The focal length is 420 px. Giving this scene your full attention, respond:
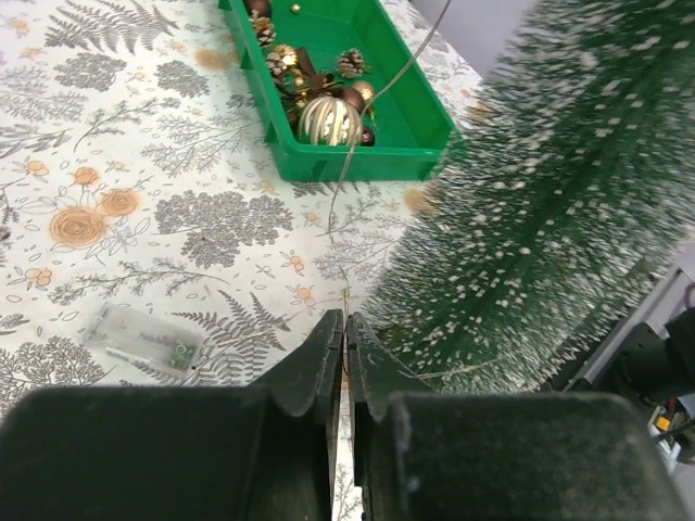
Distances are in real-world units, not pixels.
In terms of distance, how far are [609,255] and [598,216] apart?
0.069ft

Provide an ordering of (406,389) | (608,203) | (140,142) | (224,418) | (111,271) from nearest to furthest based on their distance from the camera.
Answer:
(224,418), (406,389), (608,203), (111,271), (140,142)

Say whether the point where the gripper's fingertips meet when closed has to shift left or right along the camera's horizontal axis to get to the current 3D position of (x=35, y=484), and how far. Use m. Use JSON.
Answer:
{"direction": "left", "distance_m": 0.020}

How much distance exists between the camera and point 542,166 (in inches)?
6.48

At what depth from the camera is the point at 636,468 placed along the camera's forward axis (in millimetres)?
30

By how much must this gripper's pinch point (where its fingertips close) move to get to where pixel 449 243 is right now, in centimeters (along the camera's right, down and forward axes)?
(5.0, -2.9, 5.3)

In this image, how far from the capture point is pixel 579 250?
0.179 metres

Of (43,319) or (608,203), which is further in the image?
(43,319)

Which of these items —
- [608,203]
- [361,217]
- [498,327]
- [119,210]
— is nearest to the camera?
[608,203]

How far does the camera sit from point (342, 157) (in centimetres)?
44.0

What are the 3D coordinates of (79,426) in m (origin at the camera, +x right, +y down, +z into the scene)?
(-0.020, 0.012, 0.032)

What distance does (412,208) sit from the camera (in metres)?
0.524

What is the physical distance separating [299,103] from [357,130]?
0.092m

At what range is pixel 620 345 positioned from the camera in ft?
1.766

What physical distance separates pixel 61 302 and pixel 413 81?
500 millimetres

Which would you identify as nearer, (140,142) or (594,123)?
(594,123)

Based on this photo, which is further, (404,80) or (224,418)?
(404,80)

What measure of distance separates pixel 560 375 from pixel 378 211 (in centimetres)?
28.9

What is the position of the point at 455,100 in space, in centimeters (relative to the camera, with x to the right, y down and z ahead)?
(17.9, -27.7, 71.0)

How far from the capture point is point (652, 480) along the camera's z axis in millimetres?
29

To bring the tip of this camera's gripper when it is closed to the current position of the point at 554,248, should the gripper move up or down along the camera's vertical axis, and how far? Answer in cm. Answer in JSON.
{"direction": "up", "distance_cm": 2.6}

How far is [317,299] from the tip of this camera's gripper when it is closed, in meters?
0.256

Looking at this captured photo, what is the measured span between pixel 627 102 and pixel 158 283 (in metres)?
0.335

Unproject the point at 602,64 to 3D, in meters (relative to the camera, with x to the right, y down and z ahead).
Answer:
(0.084, -0.067, 0.139)

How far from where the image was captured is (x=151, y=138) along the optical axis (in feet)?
1.395

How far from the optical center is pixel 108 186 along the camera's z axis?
0.379m

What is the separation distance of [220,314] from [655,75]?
0.322 metres
